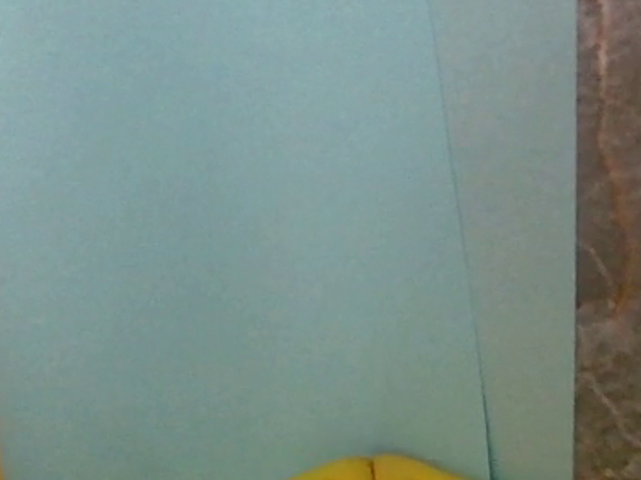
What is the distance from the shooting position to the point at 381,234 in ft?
0.266

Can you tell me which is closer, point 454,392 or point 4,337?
point 454,392

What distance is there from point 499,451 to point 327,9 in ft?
0.186

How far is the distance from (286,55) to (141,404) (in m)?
0.056

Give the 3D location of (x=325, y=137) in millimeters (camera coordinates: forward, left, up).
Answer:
(83, -1, 13)

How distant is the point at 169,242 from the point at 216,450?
0.103 feet

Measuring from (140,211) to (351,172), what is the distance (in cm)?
3.3

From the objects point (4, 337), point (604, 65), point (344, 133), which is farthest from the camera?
point (4, 337)

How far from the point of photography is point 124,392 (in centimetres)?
10.2

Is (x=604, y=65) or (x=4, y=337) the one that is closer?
(x=604, y=65)

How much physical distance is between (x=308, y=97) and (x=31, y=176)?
4.4cm

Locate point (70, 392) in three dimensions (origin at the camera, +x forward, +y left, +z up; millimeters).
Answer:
(105, 38, -23)

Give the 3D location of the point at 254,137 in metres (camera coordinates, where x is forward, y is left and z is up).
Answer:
(0.089, 0.009, 0.014)

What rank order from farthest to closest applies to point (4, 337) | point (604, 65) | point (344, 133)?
point (4, 337) > point (344, 133) > point (604, 65)

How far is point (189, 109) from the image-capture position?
0.301ft

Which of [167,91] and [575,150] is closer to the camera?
[575,150]

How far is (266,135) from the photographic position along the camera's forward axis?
0.088m

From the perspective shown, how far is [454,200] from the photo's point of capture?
7.4 cm

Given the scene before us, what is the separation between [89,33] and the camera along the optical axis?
94 mm

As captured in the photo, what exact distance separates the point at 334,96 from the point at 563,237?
0.107 ft

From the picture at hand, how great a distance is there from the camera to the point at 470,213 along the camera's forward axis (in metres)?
0.074

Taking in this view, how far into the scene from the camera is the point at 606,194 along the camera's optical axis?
0.204 feet

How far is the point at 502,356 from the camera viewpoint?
74 mm
